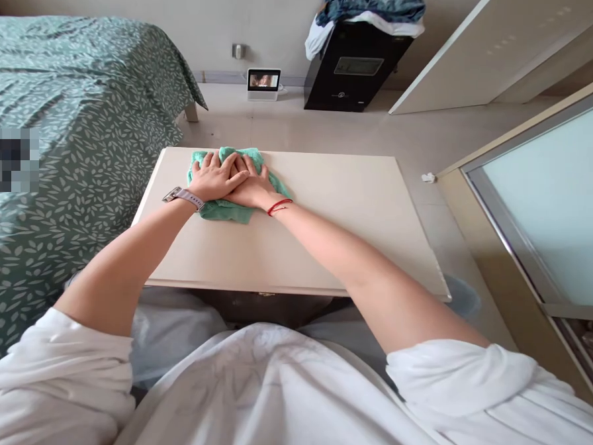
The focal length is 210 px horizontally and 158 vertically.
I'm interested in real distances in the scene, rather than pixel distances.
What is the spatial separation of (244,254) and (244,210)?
10.7 cm

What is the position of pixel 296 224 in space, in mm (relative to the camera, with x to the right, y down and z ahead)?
(-2, 4, 317)

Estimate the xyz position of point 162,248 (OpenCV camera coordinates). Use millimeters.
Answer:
(-183, 47, 248)

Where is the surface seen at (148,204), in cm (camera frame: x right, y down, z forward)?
(-27.9, -4.7, 33.6)

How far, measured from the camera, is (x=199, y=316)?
38.7cm

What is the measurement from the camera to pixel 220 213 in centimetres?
36.1

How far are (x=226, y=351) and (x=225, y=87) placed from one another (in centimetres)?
191.1

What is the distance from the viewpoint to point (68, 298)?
0.471 ft

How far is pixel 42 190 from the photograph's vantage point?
0.992 feet

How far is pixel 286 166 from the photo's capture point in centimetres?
47.1

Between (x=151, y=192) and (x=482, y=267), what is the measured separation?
1632mm

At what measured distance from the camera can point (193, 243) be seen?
32.8 centimetres

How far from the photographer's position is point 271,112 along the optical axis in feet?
4.881

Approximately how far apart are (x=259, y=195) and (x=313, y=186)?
0.150m

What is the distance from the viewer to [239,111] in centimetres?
135.4

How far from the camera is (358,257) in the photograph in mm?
263

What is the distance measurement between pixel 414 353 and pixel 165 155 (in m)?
0.550
